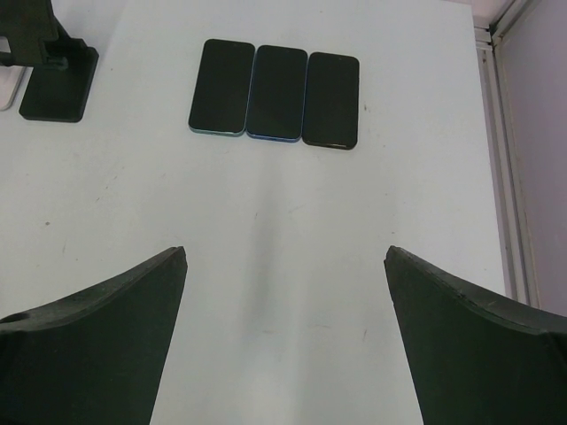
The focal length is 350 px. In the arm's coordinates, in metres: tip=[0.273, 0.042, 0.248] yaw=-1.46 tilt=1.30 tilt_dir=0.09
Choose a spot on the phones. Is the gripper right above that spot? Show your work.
Phones: at (276, 96)
Spot straight below the gripper: (269, 318)
Gap right in the image ≈ 0.004 m
Gap up in the image ≈ 0.274 m
Image right, in the arm's axes = (cos(yaw), sin(yaw)) = (cos(-1.46), sin(-1.46)) = (0.111, -0.994)
Image up, in the arm's axes = (-sin(yaw), cos(yaw)) = (0.994, 0.111)
Move = gap right * image right + gap up * image up = 0.004 * (0.111, -0.994) + 0.274 * (0.994, 0.111) = (0.273, 0.026) m
Goal = tip + move = (0.273, 0.042) + (0.273, 0.026) = (0.546, 0.068) m
Length of the move = sqrt(0.273^2 + 0.026^2) = 0.274 m
Lined up (within 0.02 m)? 0.274 >= 0.02, so no
